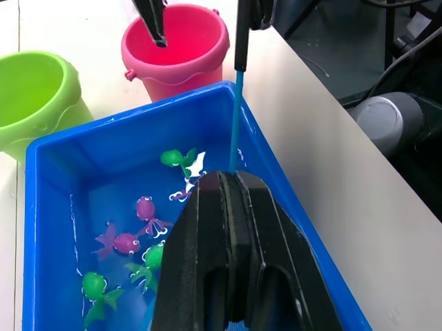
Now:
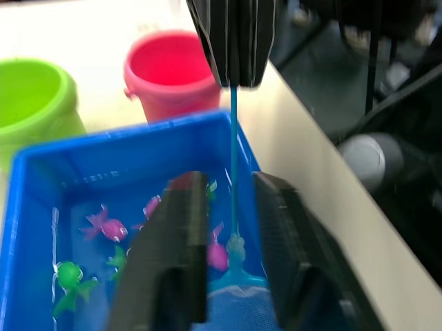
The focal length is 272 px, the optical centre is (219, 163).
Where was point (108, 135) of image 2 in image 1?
[114, 120]
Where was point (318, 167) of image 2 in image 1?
[327, 132]
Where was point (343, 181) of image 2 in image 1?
[353, 144]
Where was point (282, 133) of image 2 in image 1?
[289, 101]
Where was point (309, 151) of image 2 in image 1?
[317, 117]
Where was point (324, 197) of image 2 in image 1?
[333, 163]
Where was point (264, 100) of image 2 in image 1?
[269, 68]
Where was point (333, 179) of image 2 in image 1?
[342, 144]
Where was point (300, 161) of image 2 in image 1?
[308, 128]
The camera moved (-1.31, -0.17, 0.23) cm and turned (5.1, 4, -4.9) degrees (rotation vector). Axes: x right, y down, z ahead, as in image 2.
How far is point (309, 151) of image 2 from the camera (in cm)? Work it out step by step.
Same point in image 1: (317, 117)
Lens distortion: small
Corrected for the turn = (317, 117) rotated by (-5.1, -4, 4.9) degrees = (298, 150)
Parallax in x = 298 - 309 = -11 px
Pixels from centre = 298 - 219 = 79 px
Depth = (focal length × move right - pixels from centre × move ahead) / parallax = (272 × (-1.31) - 79 × 0.23) / (-11) = (-356.32 - 18.17) / (-11) = -374.49 / (-11) = 34.0 cm
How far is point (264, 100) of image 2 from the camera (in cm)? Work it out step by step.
Same point in image 1: (269, 68)
Lens distortion: small
Corrected for the turn = (269, 68) rotated by (-5.1, -4, 4.9) degrees = (255, 99)
Parallax in x = 255 - 264 = -9 px, too small to triangulate
Depth ≈ 39.5 cm
